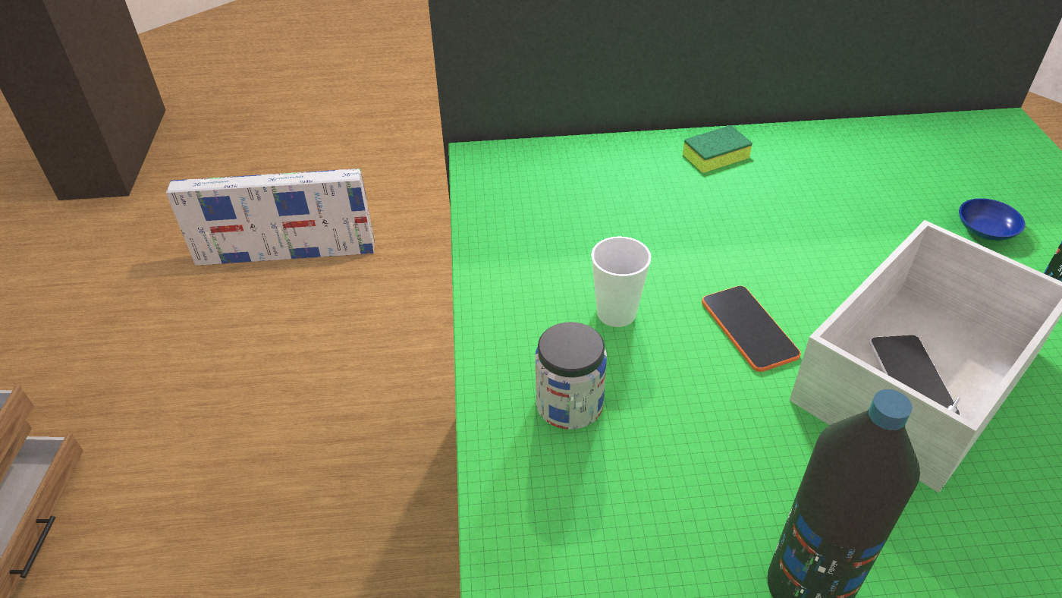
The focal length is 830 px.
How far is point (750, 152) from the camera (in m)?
1.465
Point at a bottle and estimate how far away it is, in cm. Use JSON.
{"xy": [846, 502], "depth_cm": 71.0}
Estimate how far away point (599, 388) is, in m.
1.007
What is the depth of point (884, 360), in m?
1.101
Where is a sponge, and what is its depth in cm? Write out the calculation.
Pixel: (717, 149)
Edge pixels: (686, 158), (747, 139)
Size in pixels = sqrt((747 - 686)^2 + (158 - 139)^2) = 64 px
True size: about 11.0 cm
Depth = focal length * true size / size in pixels = 830 * 11.0 / 64 = 142.7 cm
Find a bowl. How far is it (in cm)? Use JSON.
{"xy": [991, 219], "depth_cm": 131.6}
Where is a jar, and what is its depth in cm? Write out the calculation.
Pixel: (570, 375)
Edge pixels: (570, 322), (570, 429)
Size in pixels = 429 - 322 = 107 px
True size: about 13.4 cm
Depth = focal length * true size / size in pixels = 830 * 13.4 / 107 = 103.9 cm
